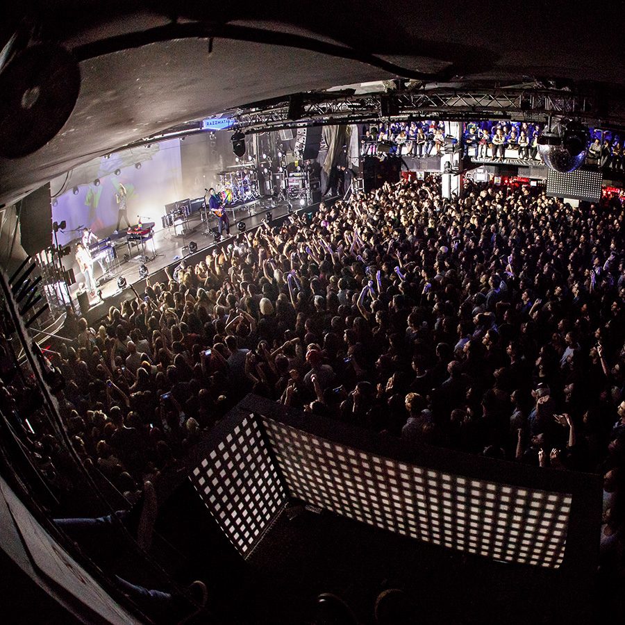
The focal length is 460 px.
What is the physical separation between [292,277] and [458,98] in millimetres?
5011

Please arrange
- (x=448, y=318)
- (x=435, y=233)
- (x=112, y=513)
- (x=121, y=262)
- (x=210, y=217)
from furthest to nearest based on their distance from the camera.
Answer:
(x=210, y=217)
(x=121, y=262)
(x=435, y=233)
(x=448, y=318)
(x=112, y=513)

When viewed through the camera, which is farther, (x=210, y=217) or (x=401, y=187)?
(x=210, y=217)

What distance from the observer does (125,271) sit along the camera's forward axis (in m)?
13.4

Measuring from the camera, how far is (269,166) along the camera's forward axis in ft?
71.3

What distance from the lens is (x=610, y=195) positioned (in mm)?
12727

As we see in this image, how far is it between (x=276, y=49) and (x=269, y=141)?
21356 millimetres

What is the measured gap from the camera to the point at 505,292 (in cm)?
611

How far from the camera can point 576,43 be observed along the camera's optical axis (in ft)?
5.97

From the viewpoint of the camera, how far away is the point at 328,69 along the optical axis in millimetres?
2492

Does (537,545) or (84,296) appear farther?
(84,296)

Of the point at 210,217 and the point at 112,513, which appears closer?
the point at 112,513

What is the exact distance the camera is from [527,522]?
7.05 ft

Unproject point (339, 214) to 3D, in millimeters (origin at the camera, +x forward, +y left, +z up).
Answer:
(12438, -745, 2669)

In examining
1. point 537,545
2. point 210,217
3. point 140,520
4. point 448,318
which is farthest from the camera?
point 210,217

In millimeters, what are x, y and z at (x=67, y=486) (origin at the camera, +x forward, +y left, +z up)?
(2836, 1520, -1077)

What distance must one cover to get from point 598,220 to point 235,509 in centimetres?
923

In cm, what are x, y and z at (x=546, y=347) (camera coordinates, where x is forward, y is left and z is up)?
(441, -225, -34)

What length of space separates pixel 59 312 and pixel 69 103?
31.3 feet

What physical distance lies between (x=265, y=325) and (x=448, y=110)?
518 centimetres

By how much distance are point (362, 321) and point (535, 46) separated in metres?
3.64

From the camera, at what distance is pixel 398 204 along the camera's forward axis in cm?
1234

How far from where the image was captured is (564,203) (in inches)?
432
